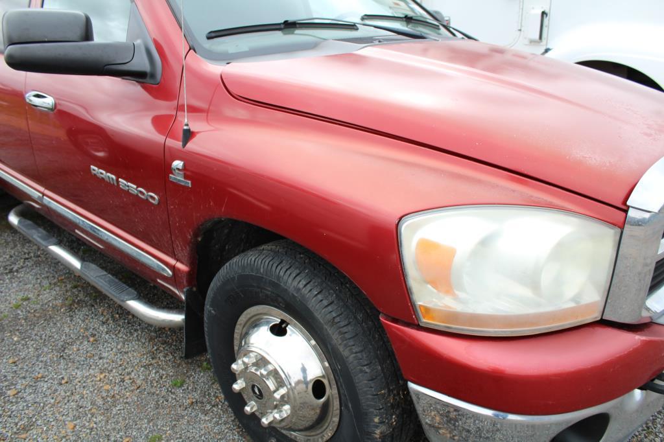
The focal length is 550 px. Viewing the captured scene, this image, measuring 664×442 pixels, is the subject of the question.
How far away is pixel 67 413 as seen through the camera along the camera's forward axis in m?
2.16

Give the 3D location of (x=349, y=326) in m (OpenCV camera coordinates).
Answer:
(0.04, 0.27, 1.44)

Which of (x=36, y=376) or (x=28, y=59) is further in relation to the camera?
(x=36, y=376)

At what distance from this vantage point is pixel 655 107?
1.75m

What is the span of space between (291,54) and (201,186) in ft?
1.90

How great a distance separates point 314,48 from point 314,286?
939 mm

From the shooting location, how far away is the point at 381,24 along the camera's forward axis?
94.4 inches

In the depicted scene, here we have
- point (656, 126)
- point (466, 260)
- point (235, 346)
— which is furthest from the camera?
point (235, 346)

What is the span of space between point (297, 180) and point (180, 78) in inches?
28.2

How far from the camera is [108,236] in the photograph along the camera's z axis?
92.3 inches

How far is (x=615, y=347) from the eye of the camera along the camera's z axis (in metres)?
1.23

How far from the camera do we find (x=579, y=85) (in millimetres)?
1832

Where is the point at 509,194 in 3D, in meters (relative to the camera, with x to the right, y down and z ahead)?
(0.41, -0.06, 1.28)

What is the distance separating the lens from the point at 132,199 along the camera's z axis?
6.82ft

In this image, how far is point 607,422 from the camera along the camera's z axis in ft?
4.37

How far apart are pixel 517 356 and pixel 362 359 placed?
40 cm

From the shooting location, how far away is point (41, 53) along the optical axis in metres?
1.82

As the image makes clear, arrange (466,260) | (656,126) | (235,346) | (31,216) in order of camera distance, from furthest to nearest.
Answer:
(31,216), (235,346), (656,126), (466,260)

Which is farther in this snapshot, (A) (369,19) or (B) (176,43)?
(A) (369,19)

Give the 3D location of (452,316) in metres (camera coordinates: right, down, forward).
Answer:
(0.27, 0.22, 1.24)

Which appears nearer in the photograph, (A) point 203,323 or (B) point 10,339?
(A) point 203,323

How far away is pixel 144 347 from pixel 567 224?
79.3 inches

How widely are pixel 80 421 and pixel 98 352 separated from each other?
0.44 meters
